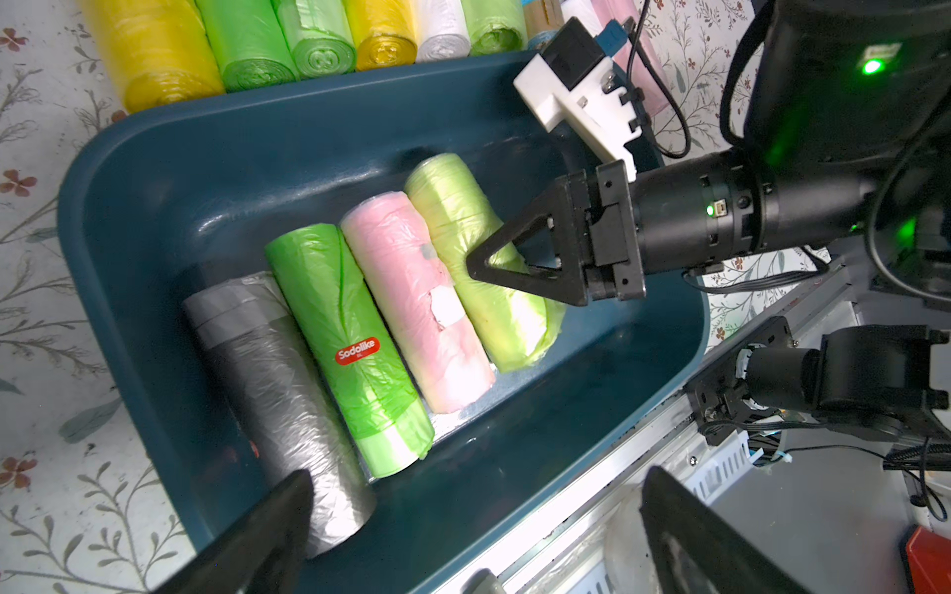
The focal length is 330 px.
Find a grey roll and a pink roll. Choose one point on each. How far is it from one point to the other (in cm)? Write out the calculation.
Grey roll: pixel (259, 357), depth: about 17.5 cm
Pink roll: pixel (384, 227), depth: about 19.6 cm
Offset in the image plane: about 9.1 cm
Depth offset = 19.6 - 17.5 = 2.1 cm
Straight-line distance = sqrt(offset in the image plane^2 + depth offset^2) = sqrt(9.1^2 + 2.1^2) = 9.3 cm
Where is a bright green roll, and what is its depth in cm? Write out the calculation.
Pixel: (516, 320)
Edge pixels: (414, 171), (544, 355)
Apparent size = sqrt((544 - 414)^2 + (355 - 171)^2) = 225 px
True size: about 14.0 cm
Distance = focal length * true size / apparent size = 330 * 14.0 / 225 = 20.5 cm
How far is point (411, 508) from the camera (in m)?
0.215
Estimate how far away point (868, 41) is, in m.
0.097
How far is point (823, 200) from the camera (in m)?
0.150
